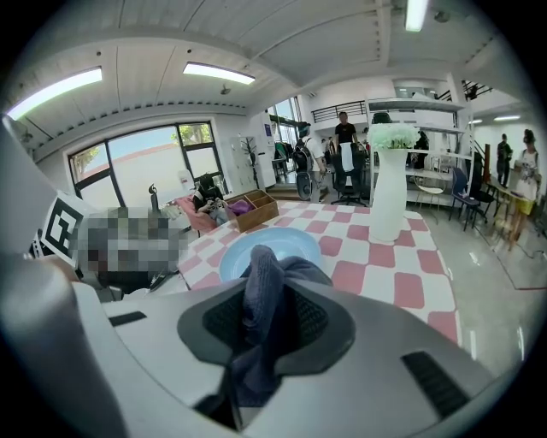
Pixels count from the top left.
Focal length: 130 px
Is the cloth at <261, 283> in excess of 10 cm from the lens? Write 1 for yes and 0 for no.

0

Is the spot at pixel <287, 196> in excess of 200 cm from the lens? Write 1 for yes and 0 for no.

1

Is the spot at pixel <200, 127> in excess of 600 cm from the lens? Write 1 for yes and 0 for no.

0

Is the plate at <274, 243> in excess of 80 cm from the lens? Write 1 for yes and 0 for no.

0

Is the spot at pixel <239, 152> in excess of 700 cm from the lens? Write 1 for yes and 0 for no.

0

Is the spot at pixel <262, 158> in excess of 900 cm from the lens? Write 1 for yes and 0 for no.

0

